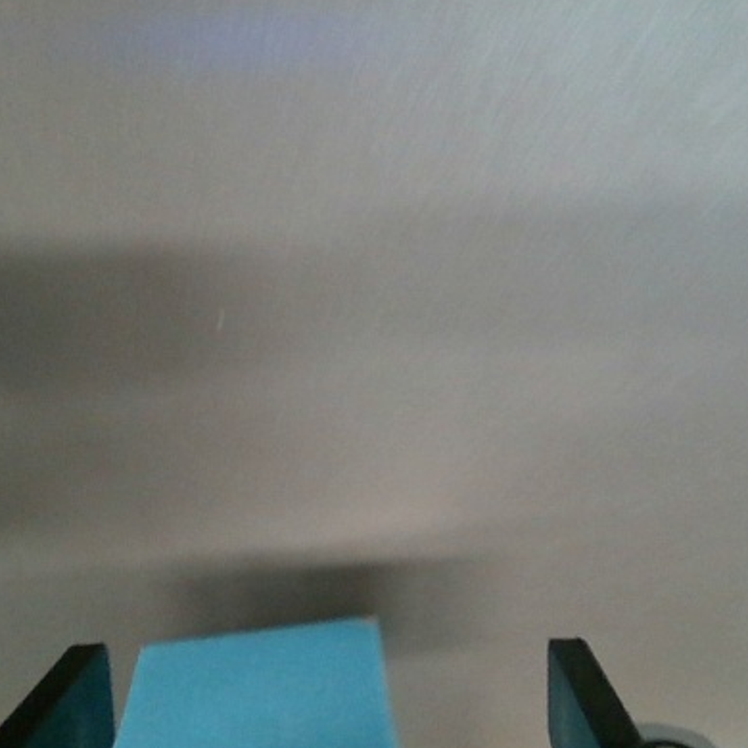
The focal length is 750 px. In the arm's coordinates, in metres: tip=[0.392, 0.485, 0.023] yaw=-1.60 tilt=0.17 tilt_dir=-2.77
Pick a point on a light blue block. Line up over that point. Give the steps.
Light blue block: pixel (256, 733)
Spot straight below the gripper: (333, 651)
Offset right in the picture: about -0.015 m
Offset up in the picture: about -0.004 m
Picture right, in the arm's axes = (cos(yaw), sin(yaw)) = (cos(-1.60), sin(-1.60)) = (-0.029, -1.000)
Picture up, in the arm's axes = (-sin(yaw), cos(yaw)) = (1.000, -0.029)
Move = offset right * picture right + offset up * picture up = -0.015 * (-0.029, -1.000) + (-0.004) * (1.000, -0.029) = (-0.004, 0.015) m
Target = tip + move = (0.392, 0.485) + (-0.004, 0.015) = (0.388, 0.500) m
Length of the move = sqrt((-0.004)^2 + 0.015^2) = 0.016 m
Lined up to begin with (within 0.02 m)? 0.016 < 0.02, so yes
